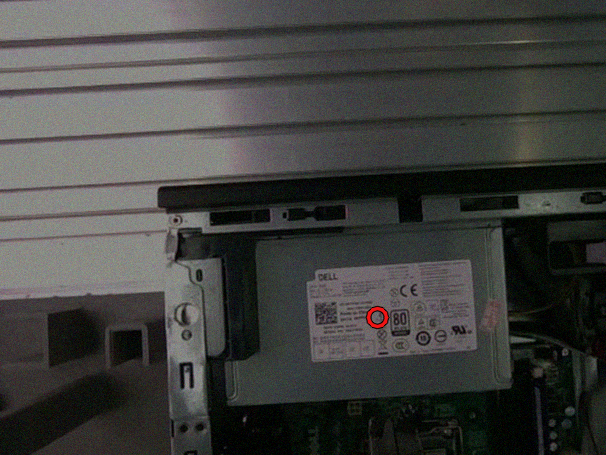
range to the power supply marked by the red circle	22.3 centimetres
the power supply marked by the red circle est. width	10.6 centimetres
